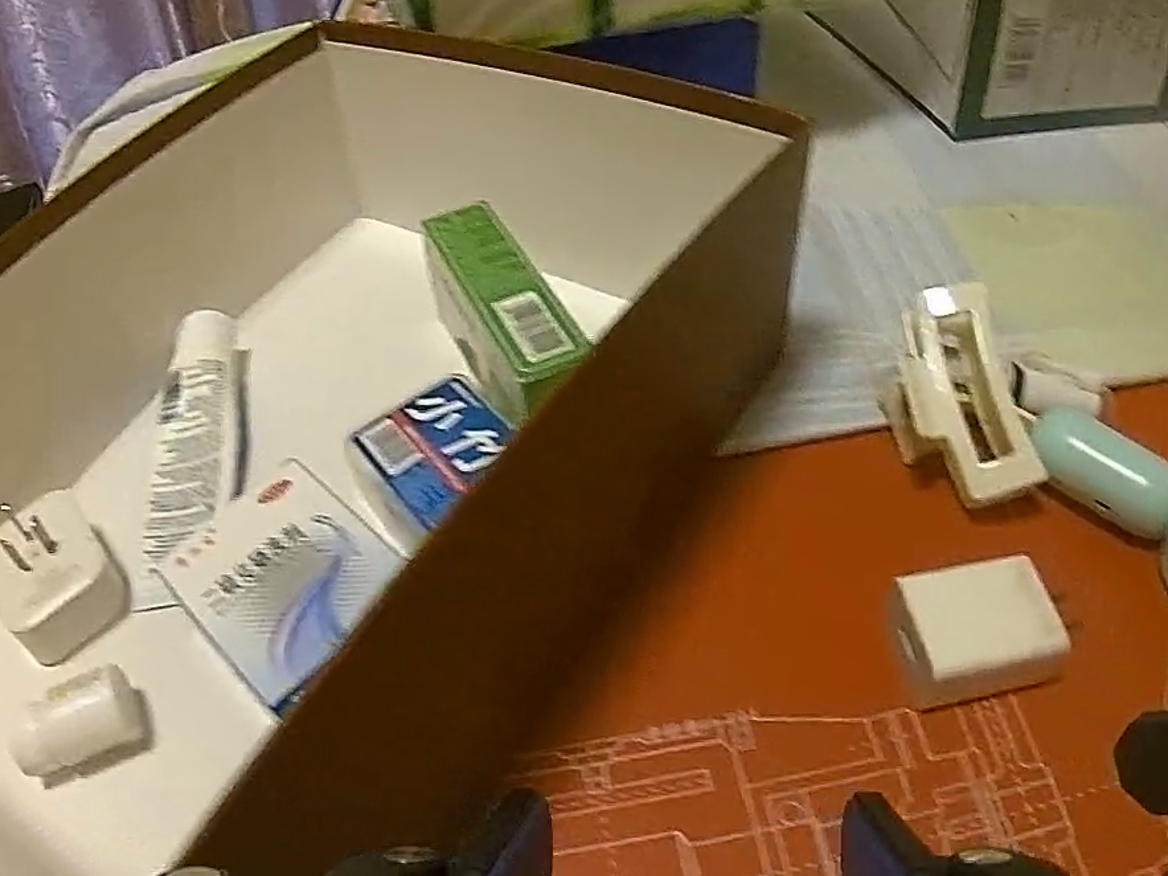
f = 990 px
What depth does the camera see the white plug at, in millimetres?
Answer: 300 mm
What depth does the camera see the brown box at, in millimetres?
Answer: 269 mm
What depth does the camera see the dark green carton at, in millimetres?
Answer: 491 mm
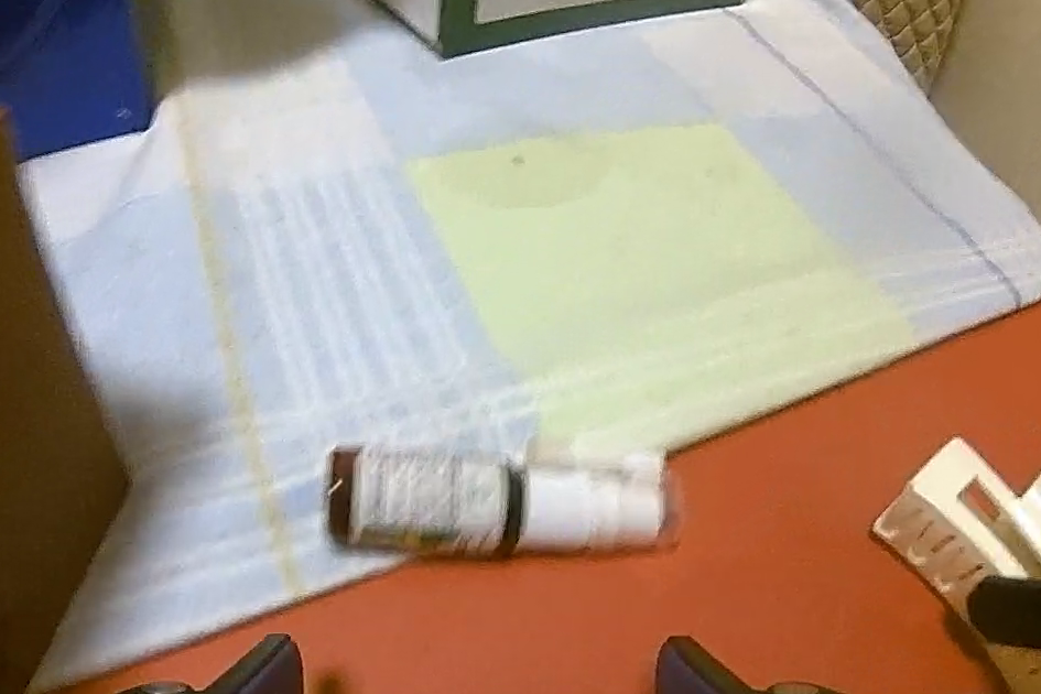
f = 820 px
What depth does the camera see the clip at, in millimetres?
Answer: 196 mm
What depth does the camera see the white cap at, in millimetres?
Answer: 201 mm
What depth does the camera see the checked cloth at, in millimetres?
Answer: 275 mm
